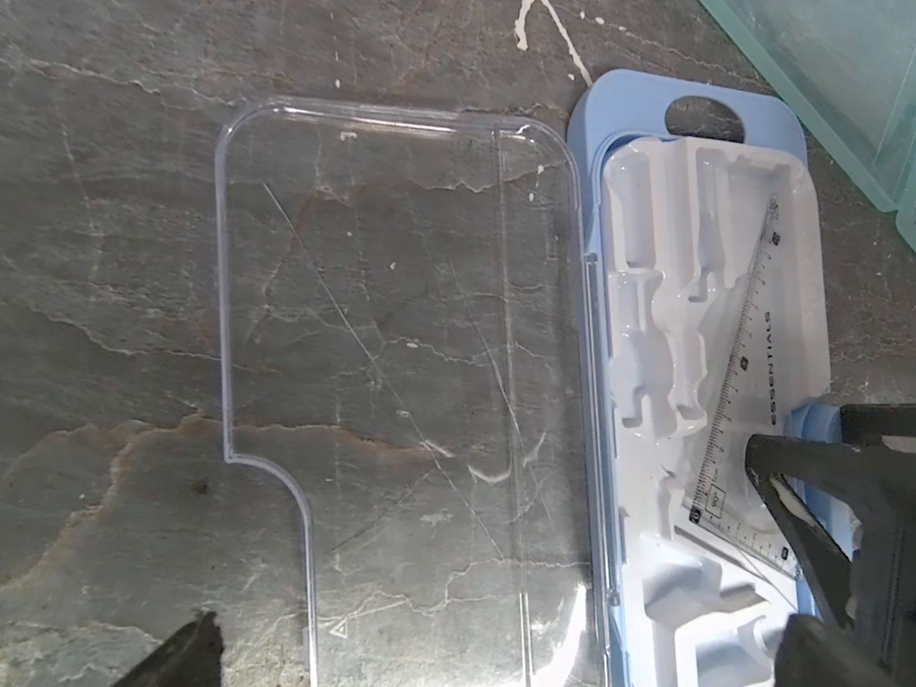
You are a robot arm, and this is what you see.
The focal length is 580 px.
Would pulling the ruler at (727, 518) to the left bring it closer to the centre of the photo?
Options: no | yes
yes

Relative to the ruler at (727, 518), is steering to the left a move toward or away from it?
Options: away from | toward
away from

